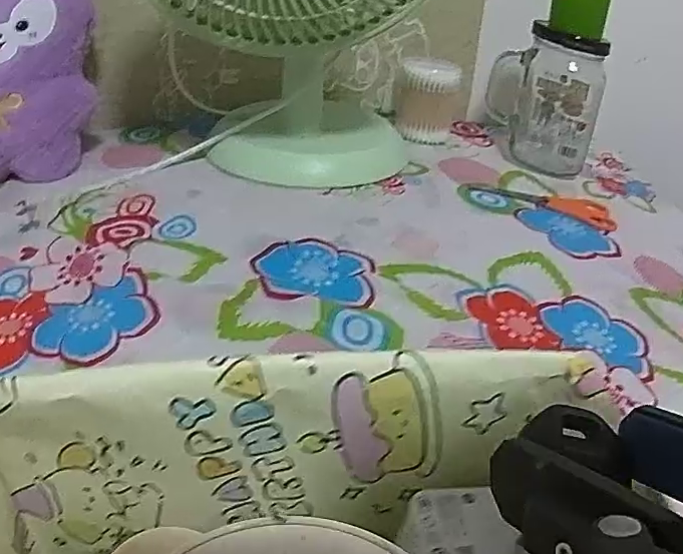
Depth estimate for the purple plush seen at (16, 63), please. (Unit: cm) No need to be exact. Maybe 42 cm.
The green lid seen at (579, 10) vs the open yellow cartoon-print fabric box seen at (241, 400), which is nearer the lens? The open yellow cartoon-print fabric box, it seems.
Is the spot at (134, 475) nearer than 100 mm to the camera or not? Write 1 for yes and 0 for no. 0
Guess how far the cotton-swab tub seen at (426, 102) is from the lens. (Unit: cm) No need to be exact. About 56 cm.
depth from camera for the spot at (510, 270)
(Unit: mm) Around 400 mm.
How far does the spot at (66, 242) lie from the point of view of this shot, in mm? Estimated at 386 mm.
